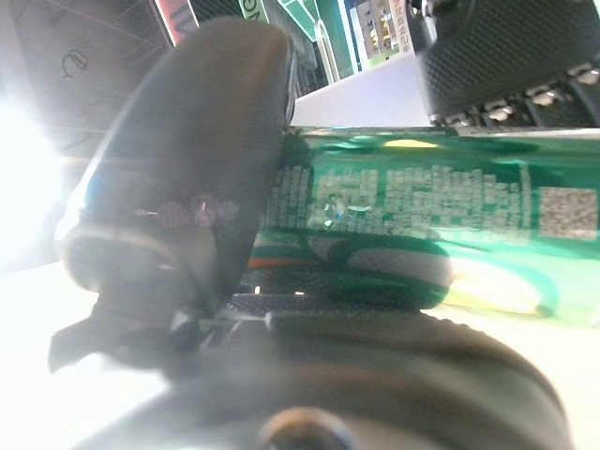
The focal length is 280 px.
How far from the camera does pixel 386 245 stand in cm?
6.7

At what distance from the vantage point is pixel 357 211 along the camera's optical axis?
68 millimetres

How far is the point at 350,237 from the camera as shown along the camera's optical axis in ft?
0.22

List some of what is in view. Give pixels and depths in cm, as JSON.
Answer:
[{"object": "can", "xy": [422, 202], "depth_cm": 6.7}]

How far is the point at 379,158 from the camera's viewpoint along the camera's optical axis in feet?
0.23

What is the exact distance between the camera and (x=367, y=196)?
0.224 feet

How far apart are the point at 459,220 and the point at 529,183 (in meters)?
0.02

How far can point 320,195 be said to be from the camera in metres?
0.07

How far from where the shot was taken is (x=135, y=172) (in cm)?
5.3

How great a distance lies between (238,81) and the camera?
61 mm

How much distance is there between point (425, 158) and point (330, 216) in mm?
27

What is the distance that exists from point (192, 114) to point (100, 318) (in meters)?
0.04

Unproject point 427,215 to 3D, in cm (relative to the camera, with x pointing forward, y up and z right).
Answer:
(6.6, 0.2, 3.5)

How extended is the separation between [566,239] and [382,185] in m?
0.04

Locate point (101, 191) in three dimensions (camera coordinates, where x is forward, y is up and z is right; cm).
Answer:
(5.3, 0.6, -3.3)
